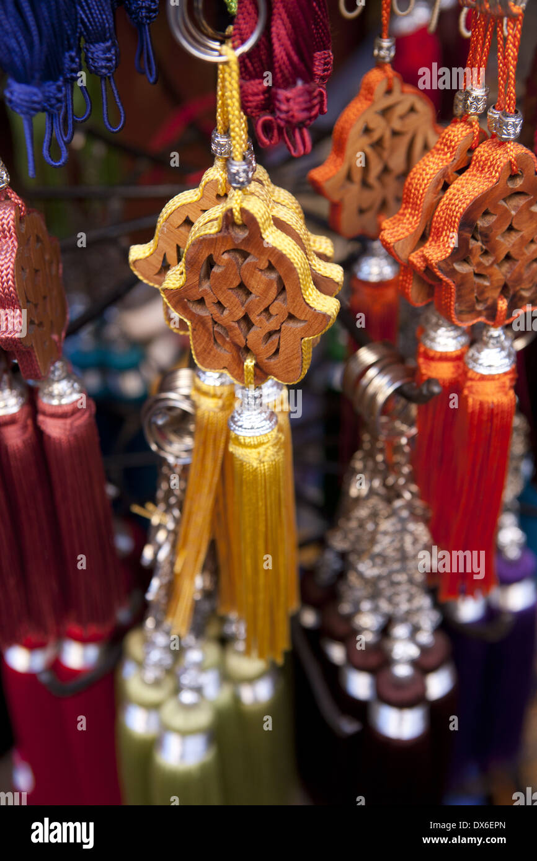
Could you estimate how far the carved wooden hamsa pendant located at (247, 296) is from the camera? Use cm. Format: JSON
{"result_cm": 38.3}
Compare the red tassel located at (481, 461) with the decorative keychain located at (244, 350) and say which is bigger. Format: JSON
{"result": "decorative keychain"}
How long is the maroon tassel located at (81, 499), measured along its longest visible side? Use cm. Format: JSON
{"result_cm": 10.1}
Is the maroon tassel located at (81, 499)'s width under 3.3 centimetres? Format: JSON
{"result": true}
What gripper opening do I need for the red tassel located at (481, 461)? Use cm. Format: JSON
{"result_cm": 1.8}
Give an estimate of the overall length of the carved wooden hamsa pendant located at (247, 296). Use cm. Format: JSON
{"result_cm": 5.9}
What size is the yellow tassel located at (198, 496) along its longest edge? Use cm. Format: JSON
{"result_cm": 9.0}
